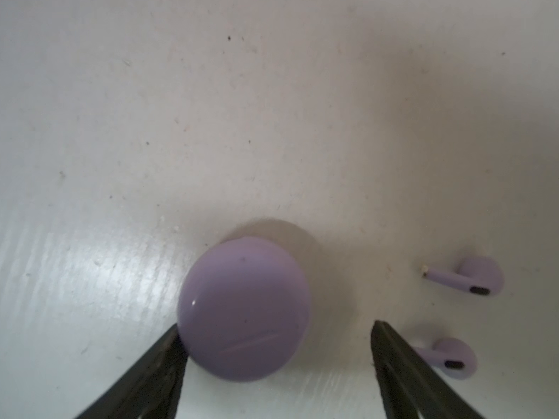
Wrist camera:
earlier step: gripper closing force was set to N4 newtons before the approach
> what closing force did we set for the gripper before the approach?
N4 newtons
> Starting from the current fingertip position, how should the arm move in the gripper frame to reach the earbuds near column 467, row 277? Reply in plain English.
My fingers reach the earbuds near column 467, row 277 once I move 80 mm to the right, 15 mm up and 14 mm forward.
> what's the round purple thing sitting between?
the two dark gripper fingers
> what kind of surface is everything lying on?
it's a pale, slightly shiny surface with small dark specks and marks.
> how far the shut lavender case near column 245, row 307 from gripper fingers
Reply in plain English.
The gap between the jaw tips and the shut lavender case near column 245, row 307 is about 23 mm.
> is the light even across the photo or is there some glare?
some glare on the left
